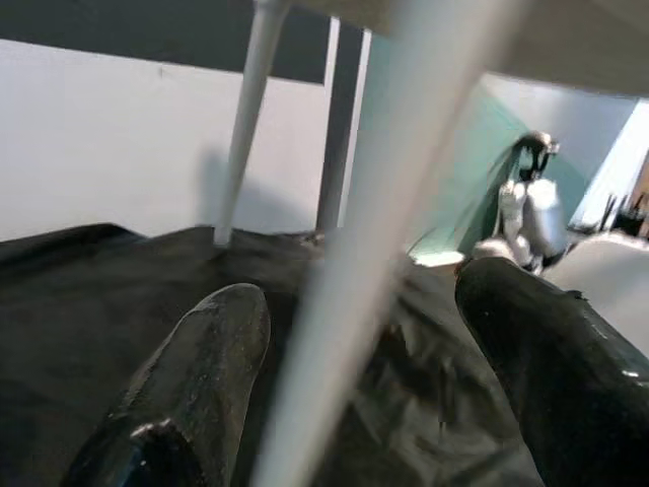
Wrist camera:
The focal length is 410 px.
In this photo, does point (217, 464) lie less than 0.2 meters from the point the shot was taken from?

yep

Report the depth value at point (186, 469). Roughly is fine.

0.06 meters

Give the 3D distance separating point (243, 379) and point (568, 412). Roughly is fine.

0.06 meters

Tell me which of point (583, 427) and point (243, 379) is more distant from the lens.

point (243, 379)

